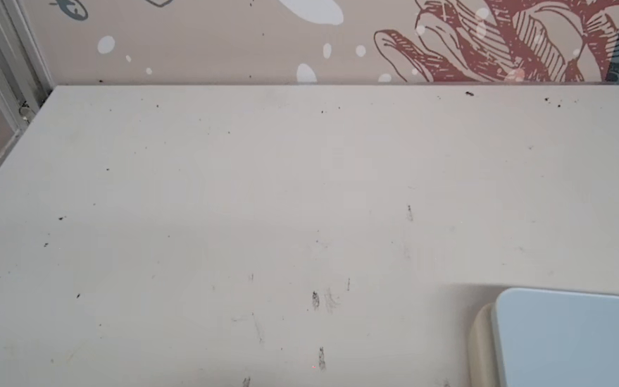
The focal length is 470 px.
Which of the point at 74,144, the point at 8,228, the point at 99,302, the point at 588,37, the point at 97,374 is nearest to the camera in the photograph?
the point at 97,374

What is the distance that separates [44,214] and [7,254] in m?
0.04

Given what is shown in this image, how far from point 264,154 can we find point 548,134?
21.6cm

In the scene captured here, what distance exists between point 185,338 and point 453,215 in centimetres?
18.0

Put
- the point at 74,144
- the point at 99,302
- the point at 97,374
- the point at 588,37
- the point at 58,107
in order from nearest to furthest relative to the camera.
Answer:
1. the point at 97,374
2. the point at 99,302
3. the point at 74,144
4. the point at 58,107
5. the point at 588,37

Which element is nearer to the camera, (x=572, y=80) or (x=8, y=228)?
(x=8, y=228)

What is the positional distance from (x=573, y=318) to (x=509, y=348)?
1.44 inches

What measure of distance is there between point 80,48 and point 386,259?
0.36 metres

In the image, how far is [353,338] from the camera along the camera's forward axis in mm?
243

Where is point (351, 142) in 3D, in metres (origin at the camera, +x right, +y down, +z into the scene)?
(0.032, -0.034, 0.368)

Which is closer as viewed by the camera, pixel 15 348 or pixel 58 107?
pixel 15 348

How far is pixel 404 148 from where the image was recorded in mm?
361

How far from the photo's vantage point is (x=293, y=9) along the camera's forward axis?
17.40 inches

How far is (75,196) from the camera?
0.34 metres

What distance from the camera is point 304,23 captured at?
1.468 feet

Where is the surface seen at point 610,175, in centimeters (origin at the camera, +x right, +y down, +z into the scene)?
(21.1, -1.0, 33.2)

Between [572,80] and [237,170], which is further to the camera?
[572,80]

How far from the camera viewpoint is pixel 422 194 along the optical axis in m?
0.32

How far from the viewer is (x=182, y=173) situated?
0.35 meters

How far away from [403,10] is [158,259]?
0.30 m

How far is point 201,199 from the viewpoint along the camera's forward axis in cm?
32.9

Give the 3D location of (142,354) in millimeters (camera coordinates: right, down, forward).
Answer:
(-87, 79, 242)

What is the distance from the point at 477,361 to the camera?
0.21 meters
